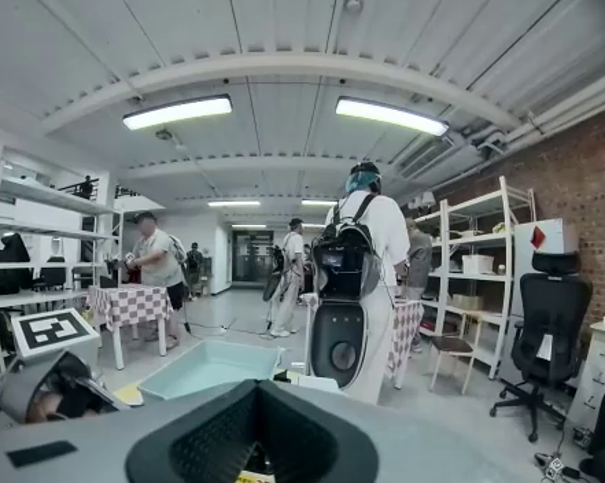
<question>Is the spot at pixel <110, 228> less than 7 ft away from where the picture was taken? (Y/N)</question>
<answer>N.</answer>
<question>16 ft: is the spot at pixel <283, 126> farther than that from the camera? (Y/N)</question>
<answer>N.</answer>
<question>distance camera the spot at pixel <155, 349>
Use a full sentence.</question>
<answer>In this image, the depth of the spot at pixel <155, 349> is roughly 5.8 ft.</answer>
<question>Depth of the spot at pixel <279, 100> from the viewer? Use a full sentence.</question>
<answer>The camera sees the spot at pixel <279, 100> at a depth of 7.4 ft.</answer>
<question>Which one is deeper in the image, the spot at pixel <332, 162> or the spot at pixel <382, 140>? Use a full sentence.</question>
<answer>Of the two, the spot at pixel <382, 140> and the spot at pixel <332, 162>, the farther is the spot at pixel <332, 162>.</answer>
